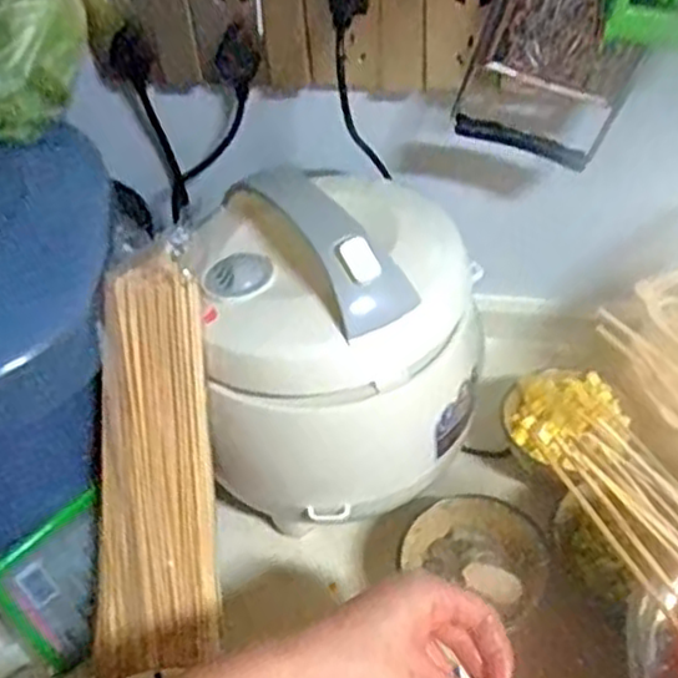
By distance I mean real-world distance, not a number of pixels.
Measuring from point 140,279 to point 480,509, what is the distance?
0.976 ft

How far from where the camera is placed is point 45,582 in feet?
1.903

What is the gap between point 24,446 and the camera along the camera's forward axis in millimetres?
545

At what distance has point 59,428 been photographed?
1.808 feet

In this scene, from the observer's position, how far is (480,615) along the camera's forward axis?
1.438 ft

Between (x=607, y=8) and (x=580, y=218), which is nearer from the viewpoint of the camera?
(x=607, y=8)

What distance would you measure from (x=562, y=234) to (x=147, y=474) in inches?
15.75

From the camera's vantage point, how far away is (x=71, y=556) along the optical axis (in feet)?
1.920

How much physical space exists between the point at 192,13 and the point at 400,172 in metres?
0.199

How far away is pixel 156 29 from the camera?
2.073 feet

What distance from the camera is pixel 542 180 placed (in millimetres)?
682

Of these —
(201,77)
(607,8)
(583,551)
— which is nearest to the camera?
(607,8)

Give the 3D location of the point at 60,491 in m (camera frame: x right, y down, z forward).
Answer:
(-0.196, 0.109, 0.577)

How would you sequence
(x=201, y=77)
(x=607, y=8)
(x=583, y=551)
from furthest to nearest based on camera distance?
(x=201, y=77)
(x=583, y=551)
(x=607, y=8)

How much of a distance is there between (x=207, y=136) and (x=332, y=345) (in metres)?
0.263

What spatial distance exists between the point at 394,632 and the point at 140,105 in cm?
47.6

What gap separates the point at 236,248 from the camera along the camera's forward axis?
57.7cm

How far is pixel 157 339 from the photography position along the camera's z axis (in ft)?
1.726

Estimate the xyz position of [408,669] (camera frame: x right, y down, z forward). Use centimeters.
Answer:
(3.6, 17.1, 41.2)

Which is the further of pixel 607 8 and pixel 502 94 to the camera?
pixel 502 94

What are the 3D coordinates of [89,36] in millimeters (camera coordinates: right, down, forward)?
(-177, -212, 607)

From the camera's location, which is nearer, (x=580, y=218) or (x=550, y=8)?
(x=550, y=8)

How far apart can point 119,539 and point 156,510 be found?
4.2cm
